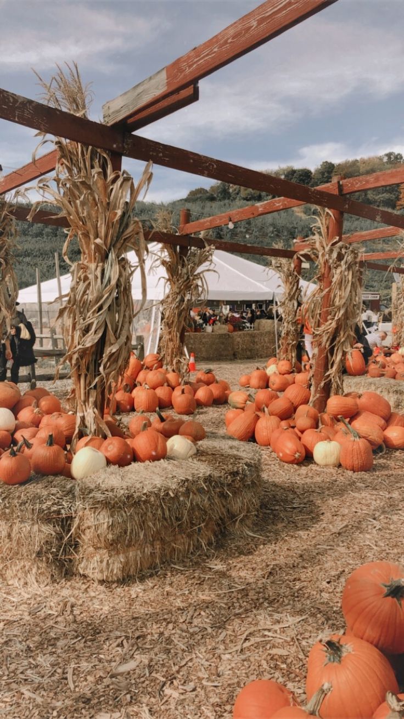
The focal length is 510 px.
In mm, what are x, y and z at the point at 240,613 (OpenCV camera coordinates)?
(168, 1103, 2191)

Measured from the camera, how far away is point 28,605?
7.57 feet

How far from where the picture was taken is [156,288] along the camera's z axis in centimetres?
1241

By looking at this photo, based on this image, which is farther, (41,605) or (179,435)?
(179,435)

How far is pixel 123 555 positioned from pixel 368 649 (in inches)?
54.0

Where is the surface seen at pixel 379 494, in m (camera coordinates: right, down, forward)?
(1.32, 1.00, 3.76)

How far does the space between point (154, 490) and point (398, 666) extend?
132 centimetres

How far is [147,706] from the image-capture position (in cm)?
167

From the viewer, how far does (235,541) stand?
2924 mm

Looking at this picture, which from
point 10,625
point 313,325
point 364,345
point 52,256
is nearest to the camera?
point 10,625

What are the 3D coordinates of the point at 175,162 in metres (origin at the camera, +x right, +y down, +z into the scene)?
(-0.19, -1.43, 3.67)

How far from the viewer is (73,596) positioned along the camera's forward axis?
237cm

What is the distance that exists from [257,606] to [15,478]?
4.52 feet

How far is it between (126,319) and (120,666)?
1904 millimetres

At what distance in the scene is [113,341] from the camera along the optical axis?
10.2 feet

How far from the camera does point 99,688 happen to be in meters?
1.75

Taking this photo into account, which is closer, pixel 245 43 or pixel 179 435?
pixel 245 43

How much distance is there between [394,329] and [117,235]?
33.9 feet

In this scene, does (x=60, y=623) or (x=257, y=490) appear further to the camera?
(x=257, y=490)

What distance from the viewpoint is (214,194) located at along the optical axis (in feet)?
167

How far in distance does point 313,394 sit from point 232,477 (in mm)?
2694

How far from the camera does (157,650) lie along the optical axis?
195 cm

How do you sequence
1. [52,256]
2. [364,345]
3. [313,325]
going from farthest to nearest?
[52,256], [364,345], [313,325]
